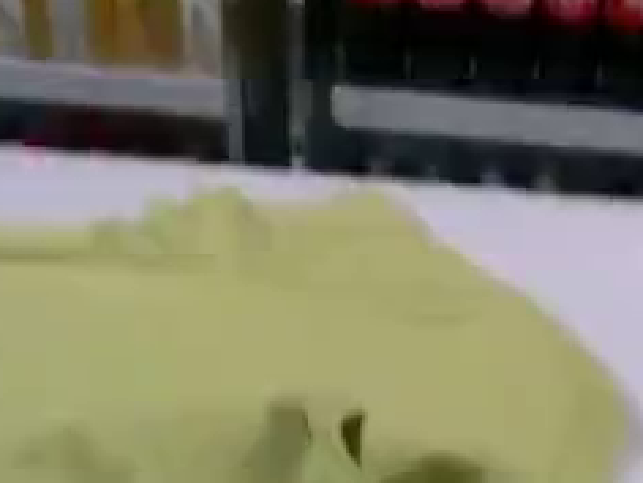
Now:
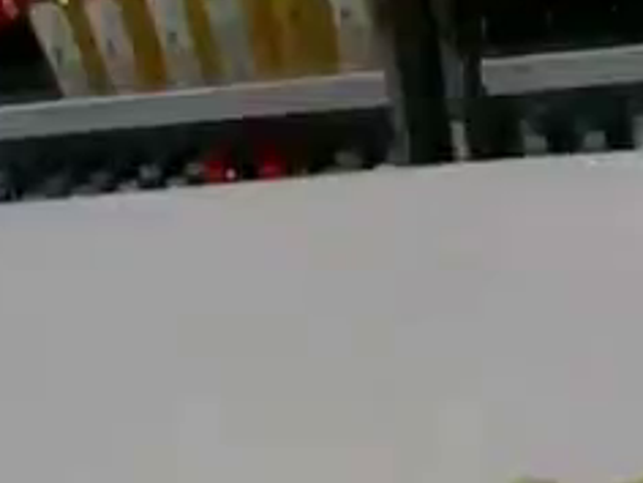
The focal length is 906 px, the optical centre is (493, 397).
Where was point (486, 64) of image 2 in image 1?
[338, 92]
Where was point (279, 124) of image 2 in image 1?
[112, 117]
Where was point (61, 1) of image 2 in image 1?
out of view
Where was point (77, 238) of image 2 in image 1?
out of view
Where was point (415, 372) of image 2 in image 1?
[147, 376]
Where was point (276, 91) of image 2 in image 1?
[108, 79]
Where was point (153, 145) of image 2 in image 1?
out of view
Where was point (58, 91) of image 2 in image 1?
out of view
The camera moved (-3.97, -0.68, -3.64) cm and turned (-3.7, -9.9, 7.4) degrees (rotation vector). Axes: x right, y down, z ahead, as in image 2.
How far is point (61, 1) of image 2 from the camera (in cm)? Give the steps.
In image 1: out of view, so can't triangulate
Depth by eye ≈ 106.5 cm
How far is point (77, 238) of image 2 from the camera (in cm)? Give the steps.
In image 1: out of view, so can't triangulate
Depth by eye ≈ 56.9 cm
